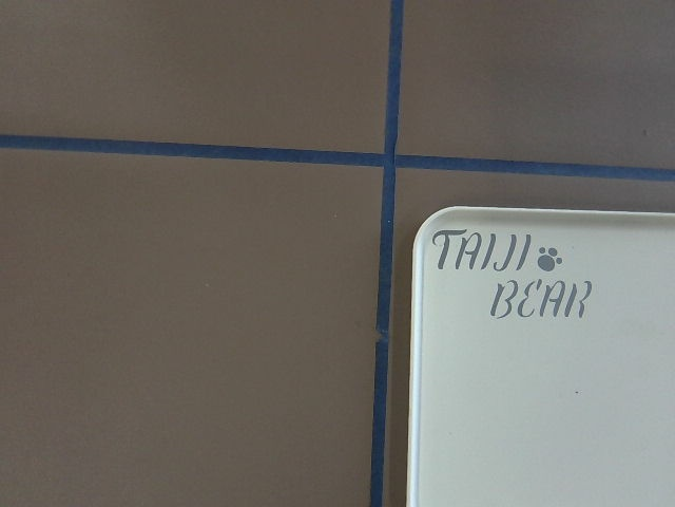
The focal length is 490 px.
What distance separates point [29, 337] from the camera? 0.368 m
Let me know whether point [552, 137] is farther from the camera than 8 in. yes
